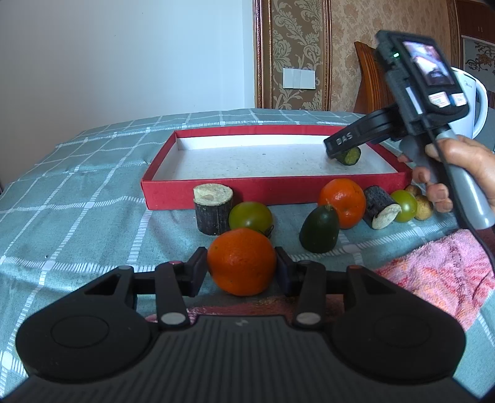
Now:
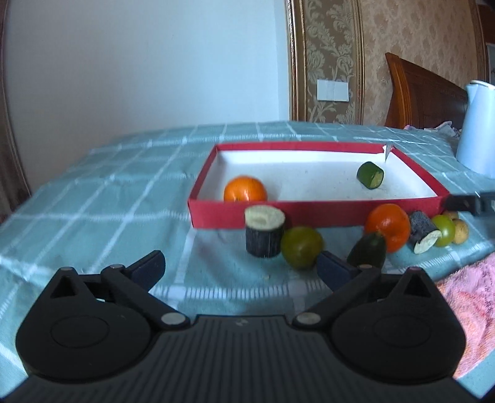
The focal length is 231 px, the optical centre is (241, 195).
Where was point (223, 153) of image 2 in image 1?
[182, 140]
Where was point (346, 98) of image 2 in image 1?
[313, 86]
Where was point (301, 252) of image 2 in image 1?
[248, 226]
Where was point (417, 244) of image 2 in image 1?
[374, 218]
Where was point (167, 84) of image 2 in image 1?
[133, 76]
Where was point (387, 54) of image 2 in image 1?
[356, 43]
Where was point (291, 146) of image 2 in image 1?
[250, 130]
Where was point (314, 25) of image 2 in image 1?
[281, 15]
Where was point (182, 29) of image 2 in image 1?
[149, 22]
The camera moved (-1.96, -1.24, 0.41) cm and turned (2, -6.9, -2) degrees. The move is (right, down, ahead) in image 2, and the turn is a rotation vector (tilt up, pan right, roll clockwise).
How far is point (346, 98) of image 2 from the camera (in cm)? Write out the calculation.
In image 1: (313, 86)
Lens distortion: too large to triangulate
Depth: about 87.8 cm
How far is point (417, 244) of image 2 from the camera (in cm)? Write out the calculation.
In image 1: (374, 218)
Lens distortion: too large to triangulate
Depth: about 16.0 cm
